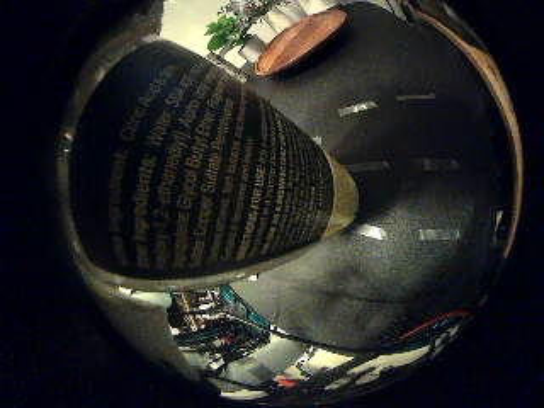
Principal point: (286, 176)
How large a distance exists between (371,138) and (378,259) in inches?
4.91

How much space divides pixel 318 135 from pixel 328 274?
172 mm

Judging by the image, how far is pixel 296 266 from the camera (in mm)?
141

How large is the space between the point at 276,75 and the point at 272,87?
47mm

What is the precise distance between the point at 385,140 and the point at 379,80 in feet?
0.293

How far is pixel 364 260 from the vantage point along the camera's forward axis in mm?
99

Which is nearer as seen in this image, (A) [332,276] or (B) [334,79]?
(A) [332,276]

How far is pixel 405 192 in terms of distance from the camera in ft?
0.298

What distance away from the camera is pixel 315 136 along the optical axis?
0.166 m

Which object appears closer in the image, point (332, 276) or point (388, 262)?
point (388, 262)

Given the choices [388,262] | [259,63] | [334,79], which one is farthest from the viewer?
[259,63]

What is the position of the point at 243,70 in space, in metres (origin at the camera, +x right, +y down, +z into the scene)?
(-0.223, -0.485, 0.481)

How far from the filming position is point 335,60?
0.561 feet

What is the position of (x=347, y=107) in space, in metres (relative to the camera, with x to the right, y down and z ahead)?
(0.073, -0.082, 0.144)

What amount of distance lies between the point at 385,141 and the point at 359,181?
0.050 meters

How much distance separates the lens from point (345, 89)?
150mm

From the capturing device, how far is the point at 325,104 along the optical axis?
0.546ft

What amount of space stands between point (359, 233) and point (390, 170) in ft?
0.226

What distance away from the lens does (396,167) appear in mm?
100

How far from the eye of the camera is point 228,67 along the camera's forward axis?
1.096ft

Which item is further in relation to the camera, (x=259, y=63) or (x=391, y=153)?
(x=259, y=63)

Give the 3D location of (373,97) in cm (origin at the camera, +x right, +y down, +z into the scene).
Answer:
(10.2, -9.1, 12.4)

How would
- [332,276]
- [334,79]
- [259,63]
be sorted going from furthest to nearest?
[259,63], [334,79], [332,276]
